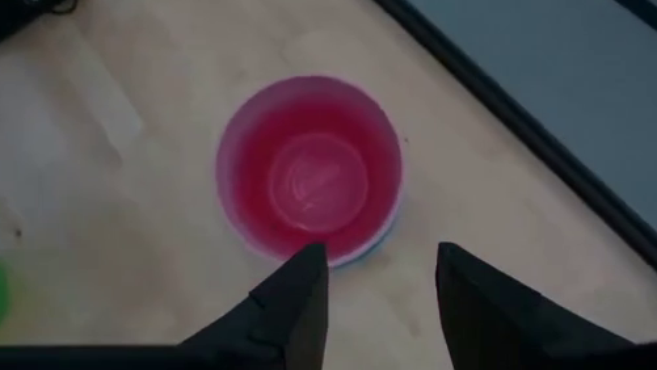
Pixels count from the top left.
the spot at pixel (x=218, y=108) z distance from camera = 19.4 in
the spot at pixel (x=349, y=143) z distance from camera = 14.5 in
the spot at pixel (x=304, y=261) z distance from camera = 3.6 in
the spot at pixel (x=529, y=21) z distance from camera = 53.0 in
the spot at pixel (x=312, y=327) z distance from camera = 3.2 in
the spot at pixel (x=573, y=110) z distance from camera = 49.1 in
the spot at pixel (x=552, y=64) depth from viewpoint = 51.0 in
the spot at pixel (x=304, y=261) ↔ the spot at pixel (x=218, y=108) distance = 17.0 in
